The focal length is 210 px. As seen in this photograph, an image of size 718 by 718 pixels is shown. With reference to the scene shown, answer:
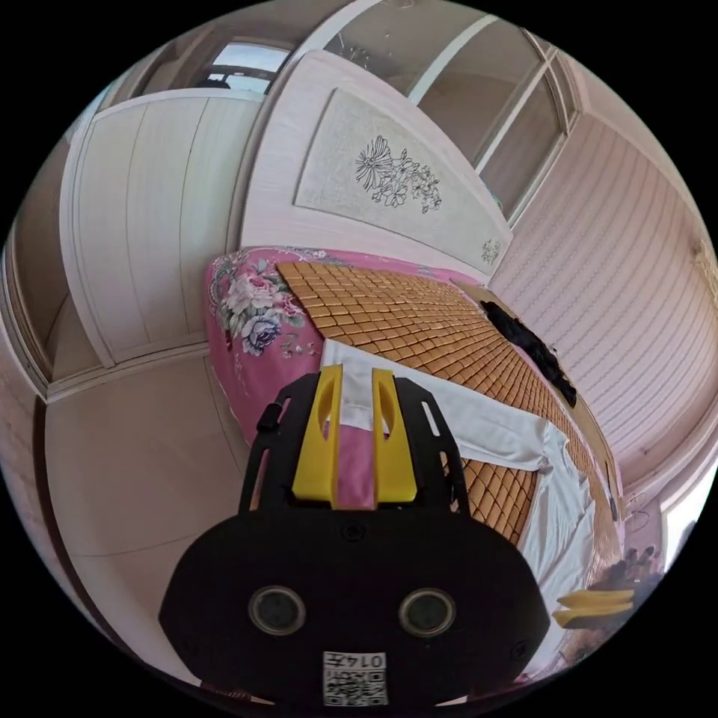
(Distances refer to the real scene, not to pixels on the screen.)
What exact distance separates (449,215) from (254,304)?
41.10 inches

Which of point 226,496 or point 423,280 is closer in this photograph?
point 226,496

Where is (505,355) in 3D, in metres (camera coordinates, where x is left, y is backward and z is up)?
(-0.612, -0.767, 0.040)

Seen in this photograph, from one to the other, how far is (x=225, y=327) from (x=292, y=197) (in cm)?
40.7

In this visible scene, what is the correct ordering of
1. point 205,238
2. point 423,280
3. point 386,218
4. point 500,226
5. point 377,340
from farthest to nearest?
1. point 500,226
2. point 423,280
3. point 386,218
4. point 205,238
5. point 377,340

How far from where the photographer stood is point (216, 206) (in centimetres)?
47.5

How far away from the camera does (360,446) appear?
265mm

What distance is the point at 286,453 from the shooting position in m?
0.071

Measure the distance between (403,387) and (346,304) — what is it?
1.281ft

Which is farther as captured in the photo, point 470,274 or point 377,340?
point 470,274

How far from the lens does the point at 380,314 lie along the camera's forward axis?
0.497 meters

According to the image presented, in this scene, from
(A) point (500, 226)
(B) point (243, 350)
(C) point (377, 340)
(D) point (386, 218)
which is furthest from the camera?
(A) point (500, 226)

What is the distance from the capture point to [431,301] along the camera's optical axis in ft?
2.405

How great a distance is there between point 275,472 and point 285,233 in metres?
0.660

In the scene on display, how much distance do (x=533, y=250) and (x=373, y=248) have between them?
6.415 ft

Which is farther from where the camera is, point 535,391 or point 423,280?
point 423,280

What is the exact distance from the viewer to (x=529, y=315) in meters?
1.799

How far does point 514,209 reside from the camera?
4.549 ft

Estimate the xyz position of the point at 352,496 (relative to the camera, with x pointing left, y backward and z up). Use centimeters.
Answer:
(1.0, -22.2, -15.5)

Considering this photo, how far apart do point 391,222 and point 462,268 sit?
884mm

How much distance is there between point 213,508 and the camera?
52.6cm

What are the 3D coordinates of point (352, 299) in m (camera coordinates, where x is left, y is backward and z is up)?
(0.020, -0.488, 0.156)

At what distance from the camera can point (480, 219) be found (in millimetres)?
1031
